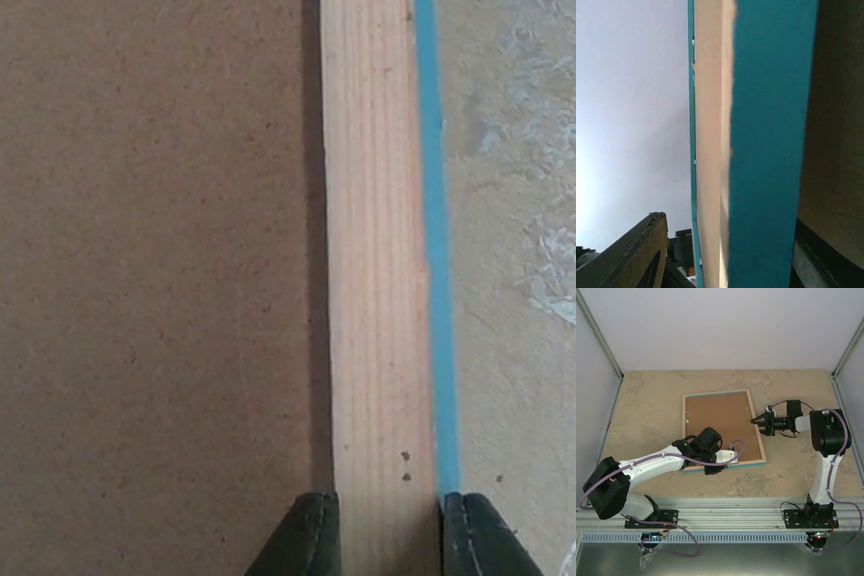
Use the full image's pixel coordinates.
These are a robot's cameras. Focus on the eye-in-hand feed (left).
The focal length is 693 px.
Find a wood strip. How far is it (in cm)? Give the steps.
Location: (375, 219)
Edges: (329, 292), (426, 287)
Apparent size = √((426 − 329)² + (292 − 287)²) = 97 px
Physical size ≈ 1.5 cm
Distance from the camera = focal length × physical size ÷ apparent size = 693 × 1.5 ÷ 97 = 10.7 cm
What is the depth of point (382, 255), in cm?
10.5
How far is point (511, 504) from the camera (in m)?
0.167
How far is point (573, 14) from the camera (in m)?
0.183
